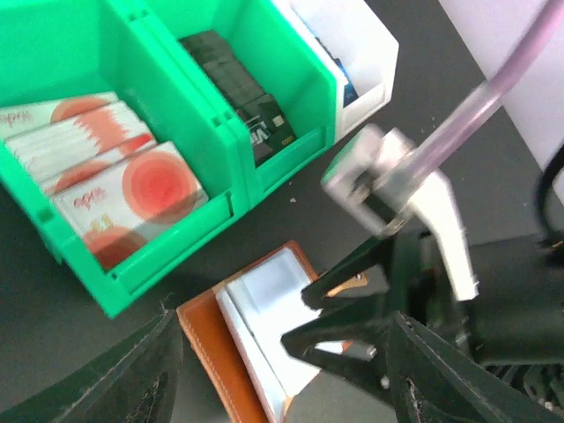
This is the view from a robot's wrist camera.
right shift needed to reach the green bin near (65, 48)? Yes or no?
no
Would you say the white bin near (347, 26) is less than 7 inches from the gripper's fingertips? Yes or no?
no
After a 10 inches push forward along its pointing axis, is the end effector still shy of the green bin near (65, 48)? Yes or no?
no
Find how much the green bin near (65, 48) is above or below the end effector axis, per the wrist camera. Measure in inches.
up by 2.9 inches
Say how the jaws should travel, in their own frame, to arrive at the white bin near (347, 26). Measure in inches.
right by 2.6 inches, up by 3.7 inches, forward by 14.0 inches
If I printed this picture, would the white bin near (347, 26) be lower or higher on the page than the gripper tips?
higher
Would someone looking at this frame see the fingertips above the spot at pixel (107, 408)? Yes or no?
yes
